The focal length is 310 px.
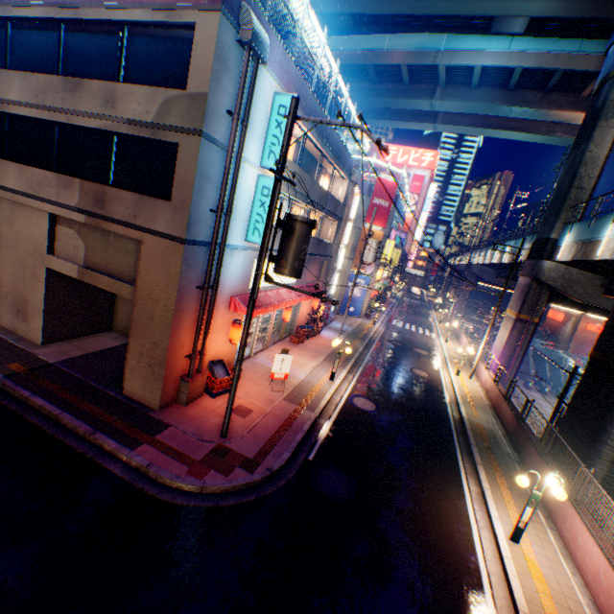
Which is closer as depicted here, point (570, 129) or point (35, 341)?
point (35, 341)

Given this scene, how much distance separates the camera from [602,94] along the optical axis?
20719mm

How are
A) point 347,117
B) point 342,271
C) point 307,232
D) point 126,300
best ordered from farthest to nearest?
point 347,117, point 342,271, point 126,300, point 307,232

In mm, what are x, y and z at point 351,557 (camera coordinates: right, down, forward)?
(1056, 5941, 7270)

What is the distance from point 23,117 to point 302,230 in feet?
37.7

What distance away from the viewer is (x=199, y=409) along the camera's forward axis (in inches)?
431

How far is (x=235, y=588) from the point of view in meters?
6.09

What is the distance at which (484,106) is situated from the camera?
3003 cm

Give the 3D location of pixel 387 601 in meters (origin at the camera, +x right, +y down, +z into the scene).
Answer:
(1.71, 6.27, 6.55)

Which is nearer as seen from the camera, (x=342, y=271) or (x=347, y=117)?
(x=342, y=271)

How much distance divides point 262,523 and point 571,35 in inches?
1441

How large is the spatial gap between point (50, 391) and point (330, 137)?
55.8 feet

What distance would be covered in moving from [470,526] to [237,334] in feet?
32.4

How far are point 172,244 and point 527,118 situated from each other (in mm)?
37239

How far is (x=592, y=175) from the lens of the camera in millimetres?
21094

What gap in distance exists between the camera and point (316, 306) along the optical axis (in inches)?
864

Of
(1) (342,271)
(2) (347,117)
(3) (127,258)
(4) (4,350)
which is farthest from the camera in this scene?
(2) (347,117)

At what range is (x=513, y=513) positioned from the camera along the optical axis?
9.72 m

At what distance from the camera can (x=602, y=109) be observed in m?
20.5

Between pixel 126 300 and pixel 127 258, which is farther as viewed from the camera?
pixel 126 300

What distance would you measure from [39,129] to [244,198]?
8.19 meters

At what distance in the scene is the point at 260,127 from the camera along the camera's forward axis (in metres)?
10.8

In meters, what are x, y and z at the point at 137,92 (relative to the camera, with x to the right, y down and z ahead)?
(-4.97, -6.30, 9.02)
